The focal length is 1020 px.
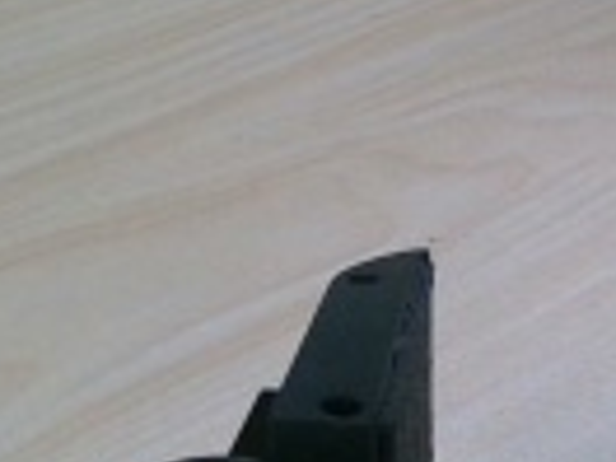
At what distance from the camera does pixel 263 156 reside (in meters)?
0.229

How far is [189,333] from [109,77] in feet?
0.264

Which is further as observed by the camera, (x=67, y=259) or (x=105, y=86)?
(x=105, y=86)

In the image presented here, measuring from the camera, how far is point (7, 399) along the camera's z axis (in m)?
0.201

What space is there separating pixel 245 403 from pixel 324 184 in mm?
54

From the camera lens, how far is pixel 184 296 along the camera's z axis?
20.8cm

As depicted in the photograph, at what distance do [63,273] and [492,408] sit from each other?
94 mm

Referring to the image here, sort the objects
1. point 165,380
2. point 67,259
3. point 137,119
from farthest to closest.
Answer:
1. point 137,119
2. point 67,259
3. point 165,380

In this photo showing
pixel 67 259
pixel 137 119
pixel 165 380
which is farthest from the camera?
pixel 137 119

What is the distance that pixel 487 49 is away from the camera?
0.236 m

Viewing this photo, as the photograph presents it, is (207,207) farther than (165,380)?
Yes

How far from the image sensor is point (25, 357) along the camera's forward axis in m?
0.207

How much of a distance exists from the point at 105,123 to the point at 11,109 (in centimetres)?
2.4

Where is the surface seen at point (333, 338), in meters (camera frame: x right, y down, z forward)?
(0.003, 0.010, 0.095)

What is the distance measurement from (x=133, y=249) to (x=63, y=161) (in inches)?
1.32

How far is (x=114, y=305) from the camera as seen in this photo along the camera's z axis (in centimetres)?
21.1

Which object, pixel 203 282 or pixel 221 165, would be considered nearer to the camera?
pixel 203 282

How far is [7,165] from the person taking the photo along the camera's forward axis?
243 millimetres

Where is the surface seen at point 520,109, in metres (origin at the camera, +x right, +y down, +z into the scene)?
(0.047, -0.027, 0.222)

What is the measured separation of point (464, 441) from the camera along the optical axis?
173 mm

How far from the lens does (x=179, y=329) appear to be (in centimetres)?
20.3

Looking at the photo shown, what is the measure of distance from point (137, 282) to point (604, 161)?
3.85 inches

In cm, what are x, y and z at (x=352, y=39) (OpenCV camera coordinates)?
(1.2, -4.5, 24.8)
